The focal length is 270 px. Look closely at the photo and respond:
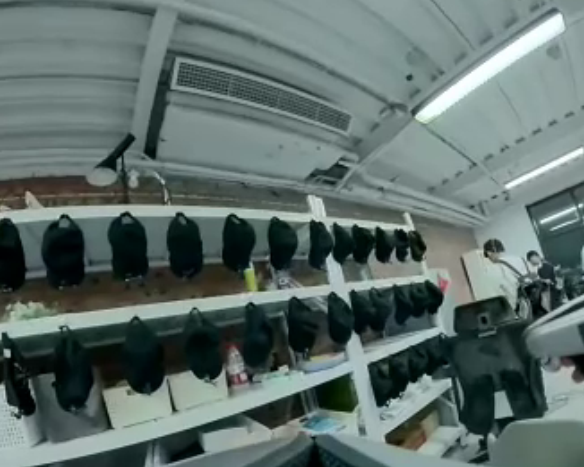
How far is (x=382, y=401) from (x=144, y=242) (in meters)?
1.390

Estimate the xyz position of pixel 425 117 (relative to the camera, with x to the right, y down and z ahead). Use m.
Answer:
(0.938, -0.876, 1.837)

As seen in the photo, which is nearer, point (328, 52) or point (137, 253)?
point (137, 253)

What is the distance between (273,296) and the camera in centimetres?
120.3

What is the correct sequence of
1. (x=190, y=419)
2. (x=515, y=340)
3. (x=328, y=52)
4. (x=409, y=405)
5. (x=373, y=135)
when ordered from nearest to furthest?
(x=190, y=419) → (x=515, y=340) → (x=409, y=405) → (x=328, y=52) → (x=373, y=135)

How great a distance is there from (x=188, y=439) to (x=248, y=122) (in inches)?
74.20

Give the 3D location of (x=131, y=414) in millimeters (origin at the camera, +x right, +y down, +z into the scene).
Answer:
(-616, 640, 776)

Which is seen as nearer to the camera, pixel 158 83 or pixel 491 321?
pixel 491 321

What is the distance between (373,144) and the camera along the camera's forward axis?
2311mm

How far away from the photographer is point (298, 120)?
6.013ft

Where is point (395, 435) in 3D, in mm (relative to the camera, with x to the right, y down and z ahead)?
(707, 1342, 1416)

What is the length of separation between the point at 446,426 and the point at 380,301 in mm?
1288

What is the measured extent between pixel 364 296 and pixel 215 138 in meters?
1.390

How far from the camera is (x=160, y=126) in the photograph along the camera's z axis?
179.3 cm

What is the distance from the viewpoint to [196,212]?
1206 millimetres

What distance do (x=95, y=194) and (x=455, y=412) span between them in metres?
3.003

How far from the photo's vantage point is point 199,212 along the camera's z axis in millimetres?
1215

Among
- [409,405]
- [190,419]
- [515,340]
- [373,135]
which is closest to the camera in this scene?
[190,419]

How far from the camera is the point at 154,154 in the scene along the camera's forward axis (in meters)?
1.906

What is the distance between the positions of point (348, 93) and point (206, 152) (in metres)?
1.095

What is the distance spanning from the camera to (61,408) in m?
0.661

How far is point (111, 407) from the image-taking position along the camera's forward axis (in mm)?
756

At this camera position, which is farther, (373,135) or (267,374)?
(373,135)
